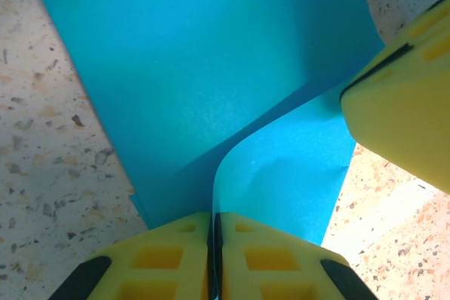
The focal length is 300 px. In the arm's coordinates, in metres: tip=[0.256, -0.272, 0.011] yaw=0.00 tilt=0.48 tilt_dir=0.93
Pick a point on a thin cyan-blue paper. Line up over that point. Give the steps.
Thin cyan-blue paper: pixel (197, 38)
Spot straight below the gripper: (214, 224)
Error right in the image ≈ -0.006 m
Error up in the image ≈ 0.057 m
Image right, in the arm's axes = (cos(yaw), sin(yaw)) = (cos(0.00), sin(0.00)) = (1.000, 0.000)
Image up, in the arm's axes = (-sin(yaw), cos(yaw)) = (0.000, 1.000)
Move = error right × image right + error up × image up = -0.006 × (1.000, 0.000) + 0.057 × (0.000, 1.000) = (-0.006, 0.057) m
Goal = tip + move = (0.256, -0.272) + (-0.006, 0.057) = (0.250, -0.215) m
Length of the move = √((-0.006)² + 0.057²) = 0.057 m
Lined up before moving (within 0.02 m)? 0.057 ≥ 0.02, so no
